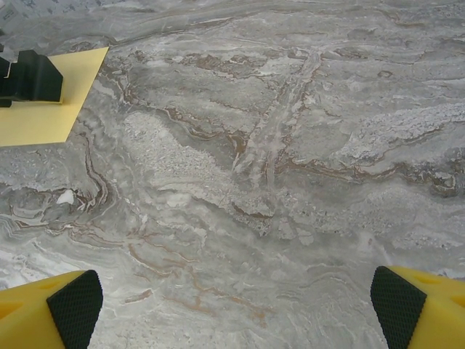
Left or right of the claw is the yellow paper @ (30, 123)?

left

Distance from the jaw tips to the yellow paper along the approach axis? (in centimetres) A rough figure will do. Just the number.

32

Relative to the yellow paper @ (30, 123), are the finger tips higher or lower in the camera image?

lower

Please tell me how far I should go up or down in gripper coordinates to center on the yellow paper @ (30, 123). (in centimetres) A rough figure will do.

down by 3

